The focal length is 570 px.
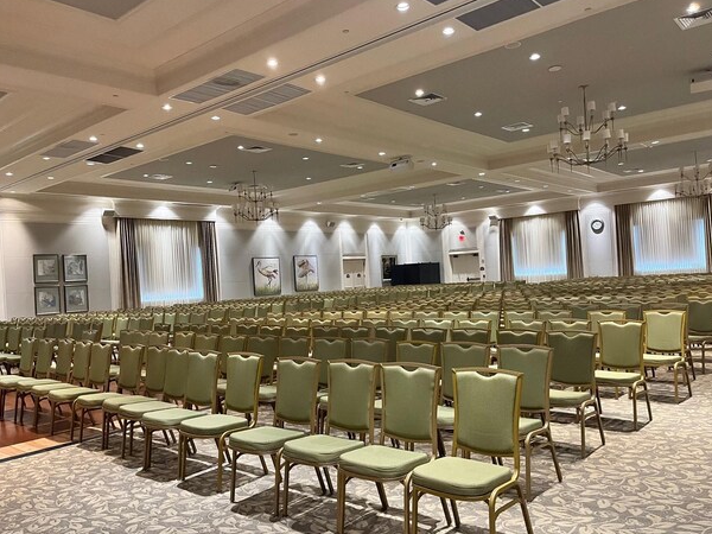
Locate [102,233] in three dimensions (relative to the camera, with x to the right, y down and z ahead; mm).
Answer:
(-8318, -1110, 18834)

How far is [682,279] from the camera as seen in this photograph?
16912 mm

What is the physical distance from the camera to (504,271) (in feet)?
95.5

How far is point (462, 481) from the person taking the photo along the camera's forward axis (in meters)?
2.97

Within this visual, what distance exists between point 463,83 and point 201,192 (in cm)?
1289

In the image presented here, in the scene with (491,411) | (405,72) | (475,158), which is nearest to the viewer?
(491,411)

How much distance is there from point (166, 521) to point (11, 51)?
19.6ft

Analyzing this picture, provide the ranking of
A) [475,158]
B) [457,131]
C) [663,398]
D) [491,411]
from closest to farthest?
1. [491,411]
2. [663,398]
3. [457,131]
4. [475,158]

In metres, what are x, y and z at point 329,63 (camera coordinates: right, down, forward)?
(-0.35, -2.63, 7.41)

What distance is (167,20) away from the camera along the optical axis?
22.4 feet

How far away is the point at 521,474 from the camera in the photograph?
4.25 m

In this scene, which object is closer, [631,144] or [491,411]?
[491,411]

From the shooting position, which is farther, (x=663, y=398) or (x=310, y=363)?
(x=663, y=398)

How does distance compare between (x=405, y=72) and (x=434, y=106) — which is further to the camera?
(x=434, y=106)

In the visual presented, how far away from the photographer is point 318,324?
8.95m

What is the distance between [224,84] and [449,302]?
240 inches

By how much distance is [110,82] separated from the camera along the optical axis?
25.8 feet

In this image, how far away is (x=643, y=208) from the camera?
968 inches

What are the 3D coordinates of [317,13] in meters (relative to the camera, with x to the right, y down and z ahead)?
(-0.42, -2.79, 6.31)

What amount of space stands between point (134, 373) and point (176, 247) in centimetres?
1583

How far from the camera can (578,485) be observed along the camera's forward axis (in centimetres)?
398

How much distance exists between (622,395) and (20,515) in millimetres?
6040

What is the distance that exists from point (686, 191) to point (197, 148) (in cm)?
1876
